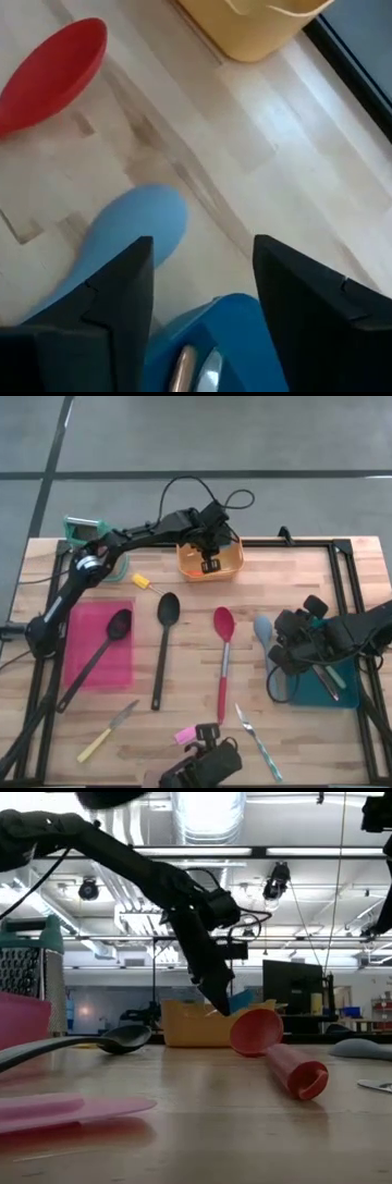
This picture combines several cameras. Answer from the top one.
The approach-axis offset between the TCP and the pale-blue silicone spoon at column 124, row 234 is 12.1cm.
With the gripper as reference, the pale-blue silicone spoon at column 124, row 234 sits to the left.
